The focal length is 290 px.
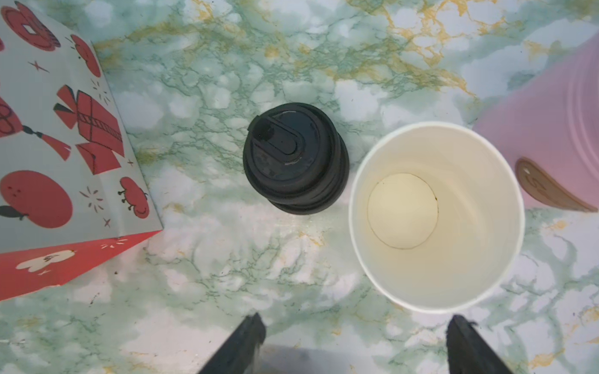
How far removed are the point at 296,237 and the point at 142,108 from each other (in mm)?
206

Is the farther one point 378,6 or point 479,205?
point 378,6

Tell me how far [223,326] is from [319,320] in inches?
3.59

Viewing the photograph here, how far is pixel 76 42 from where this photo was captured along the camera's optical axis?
315mm

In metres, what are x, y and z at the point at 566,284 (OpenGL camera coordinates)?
(0.255, -0.089, -0.236)

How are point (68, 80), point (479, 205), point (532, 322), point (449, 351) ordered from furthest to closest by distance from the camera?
1. point (68, 80)
2. point (532, 322)
3. point (479, 205)
4. point (449, 351)

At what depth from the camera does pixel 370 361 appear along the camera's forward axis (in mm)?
270

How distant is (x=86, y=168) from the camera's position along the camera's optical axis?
0.257 meters

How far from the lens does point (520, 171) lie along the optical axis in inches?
7.19

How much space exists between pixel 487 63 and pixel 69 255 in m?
0.422

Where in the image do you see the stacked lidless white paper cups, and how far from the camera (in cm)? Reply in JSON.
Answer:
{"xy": [437, 216], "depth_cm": 23.0}

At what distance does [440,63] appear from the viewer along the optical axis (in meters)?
0.270

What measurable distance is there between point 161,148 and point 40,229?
131mm

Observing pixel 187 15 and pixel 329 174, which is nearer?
pixel 329 174

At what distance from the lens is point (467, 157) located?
0.486ft

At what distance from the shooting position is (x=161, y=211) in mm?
319

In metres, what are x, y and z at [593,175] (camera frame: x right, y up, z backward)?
(0.155, 0.005, -0.125)

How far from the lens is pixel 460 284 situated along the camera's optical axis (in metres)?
0.148
